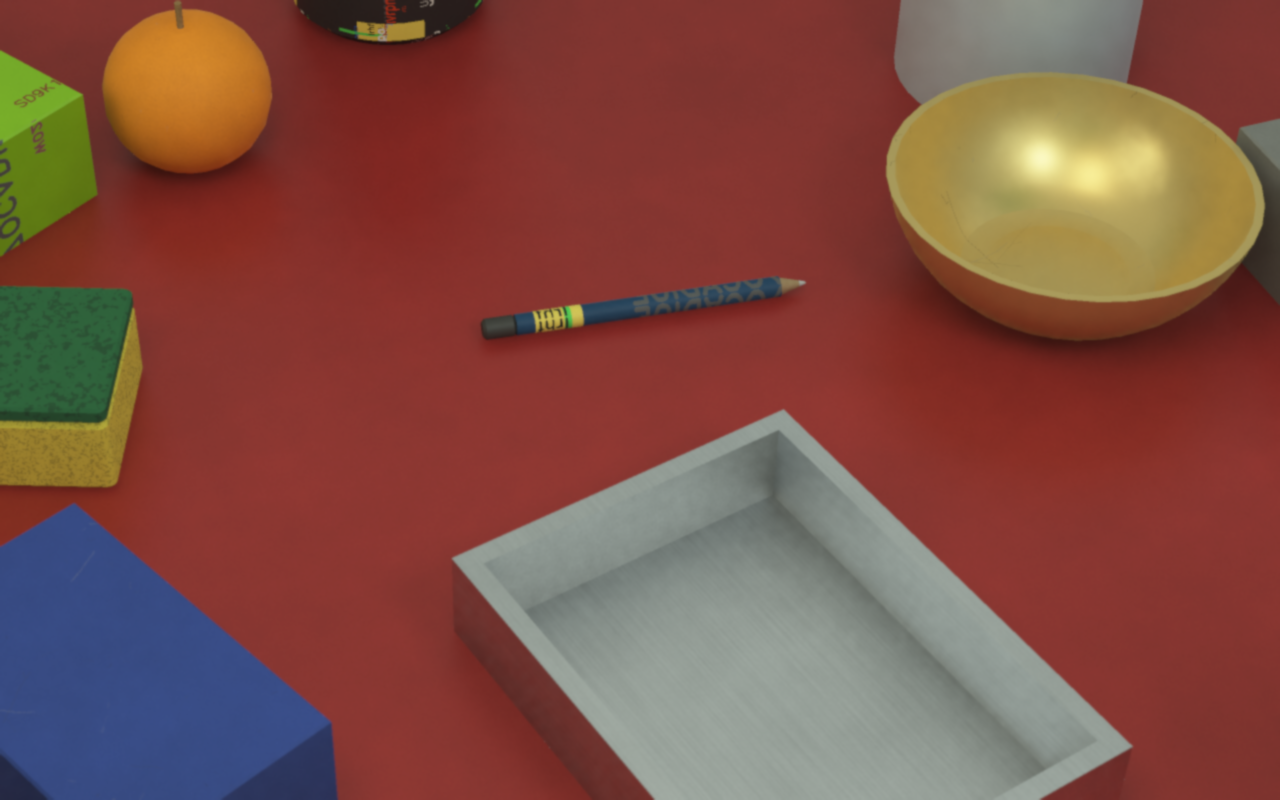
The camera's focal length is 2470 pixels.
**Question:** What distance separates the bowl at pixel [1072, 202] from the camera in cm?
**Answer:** 89.9 cm

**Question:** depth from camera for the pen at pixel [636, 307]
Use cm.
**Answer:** 84.9 cm

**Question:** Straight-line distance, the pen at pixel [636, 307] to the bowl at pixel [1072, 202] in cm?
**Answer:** 17.1 cm

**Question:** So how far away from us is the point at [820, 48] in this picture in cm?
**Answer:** 97.9 cm

